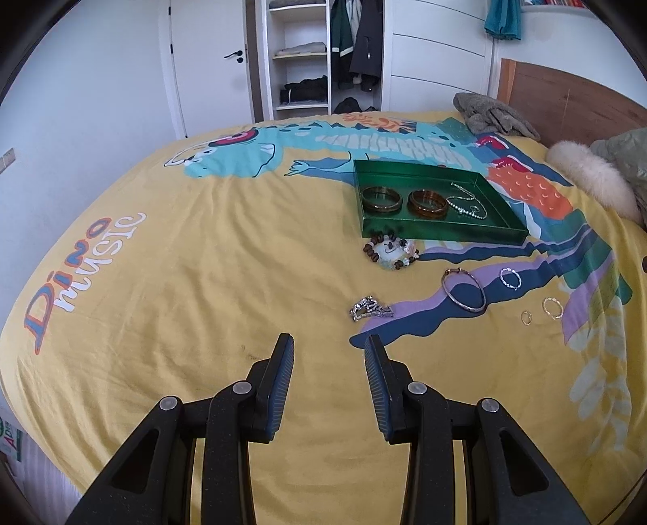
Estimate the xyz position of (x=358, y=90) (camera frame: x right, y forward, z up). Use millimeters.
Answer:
(217, 1430, 1335)

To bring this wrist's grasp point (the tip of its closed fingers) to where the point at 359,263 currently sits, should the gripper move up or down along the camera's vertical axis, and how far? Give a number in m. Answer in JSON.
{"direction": "up", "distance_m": 0.050}

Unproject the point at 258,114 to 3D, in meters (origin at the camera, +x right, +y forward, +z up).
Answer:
(-0.578, 1.680, 1.323)

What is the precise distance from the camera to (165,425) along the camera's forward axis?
5.3cm

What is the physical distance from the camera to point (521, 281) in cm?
29.1

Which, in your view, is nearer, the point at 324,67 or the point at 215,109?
the point at 324,67

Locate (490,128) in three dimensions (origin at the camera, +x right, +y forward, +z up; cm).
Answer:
(59.9, 66.0, 54.5)

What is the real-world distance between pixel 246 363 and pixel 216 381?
37 millimetres

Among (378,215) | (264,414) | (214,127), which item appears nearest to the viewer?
(264,414)

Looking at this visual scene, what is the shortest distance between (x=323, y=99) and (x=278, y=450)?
180.2 centimetres

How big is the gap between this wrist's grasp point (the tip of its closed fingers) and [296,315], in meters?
0.145

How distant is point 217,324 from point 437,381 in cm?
24.1

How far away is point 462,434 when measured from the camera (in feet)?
0.202

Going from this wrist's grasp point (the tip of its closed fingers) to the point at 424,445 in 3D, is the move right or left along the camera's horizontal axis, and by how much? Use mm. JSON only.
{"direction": "right", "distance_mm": 26}

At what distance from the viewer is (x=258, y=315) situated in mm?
269

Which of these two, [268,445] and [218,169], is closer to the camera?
[268,445]

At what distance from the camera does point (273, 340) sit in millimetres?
249

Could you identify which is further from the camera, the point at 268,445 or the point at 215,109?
the point at 215,109

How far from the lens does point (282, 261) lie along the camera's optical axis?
32.5 cm

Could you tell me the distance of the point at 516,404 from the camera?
7.01 inches

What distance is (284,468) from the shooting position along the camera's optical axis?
16.2 centimetres

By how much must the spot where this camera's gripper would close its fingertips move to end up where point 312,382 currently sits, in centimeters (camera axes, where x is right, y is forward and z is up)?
(-1.5, 9.0, -6.7)

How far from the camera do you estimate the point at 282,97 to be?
4.554ft

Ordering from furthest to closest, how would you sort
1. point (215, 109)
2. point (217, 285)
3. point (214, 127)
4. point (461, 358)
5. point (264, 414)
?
1. point (214, 127)
2. point (215, 109)
3. point (217, 285)
4. point (461, 358)
5. point (264, 414)

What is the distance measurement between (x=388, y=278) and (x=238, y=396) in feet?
0.847

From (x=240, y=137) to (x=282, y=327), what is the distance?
81.0 centimetres

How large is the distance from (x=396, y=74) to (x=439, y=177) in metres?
1.189
